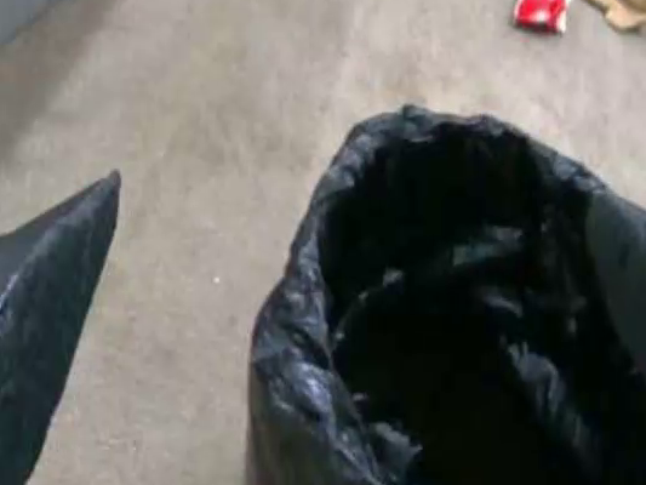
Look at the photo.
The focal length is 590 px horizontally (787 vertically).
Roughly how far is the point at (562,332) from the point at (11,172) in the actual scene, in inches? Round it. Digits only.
21

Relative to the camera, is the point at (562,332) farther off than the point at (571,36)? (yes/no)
No.

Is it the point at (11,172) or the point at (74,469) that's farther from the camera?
point at (11,172)

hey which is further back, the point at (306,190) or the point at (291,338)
point at (306,190)

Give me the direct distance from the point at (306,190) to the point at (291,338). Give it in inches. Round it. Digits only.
17

